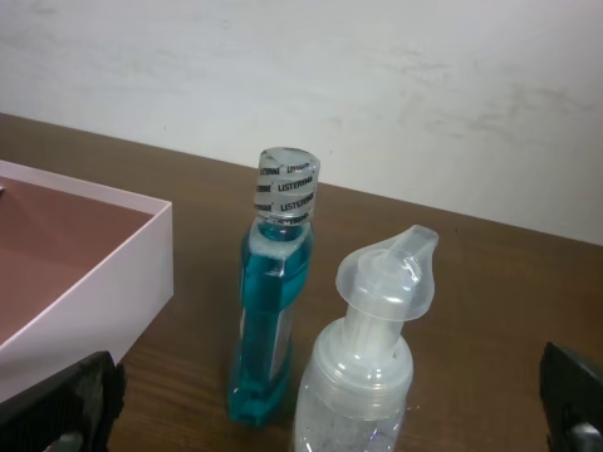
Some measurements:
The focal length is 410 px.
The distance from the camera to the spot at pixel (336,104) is 56.6 centimetres.
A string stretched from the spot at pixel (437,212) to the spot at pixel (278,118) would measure 27.1 centimetres.
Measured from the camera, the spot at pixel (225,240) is 45.3 centimetres away.
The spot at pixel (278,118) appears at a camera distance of 59.3 centimetres.
